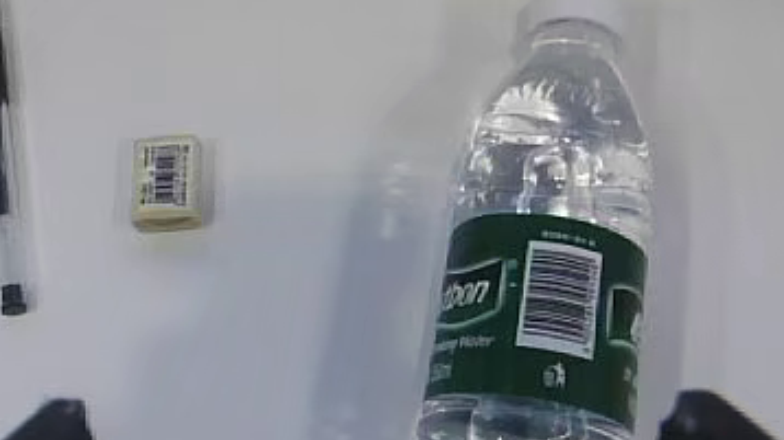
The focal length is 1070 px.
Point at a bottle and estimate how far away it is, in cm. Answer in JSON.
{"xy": [524, 430], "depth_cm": 28.3}
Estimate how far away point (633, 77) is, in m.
0.387
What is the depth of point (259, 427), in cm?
34.3
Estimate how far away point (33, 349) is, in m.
0.359
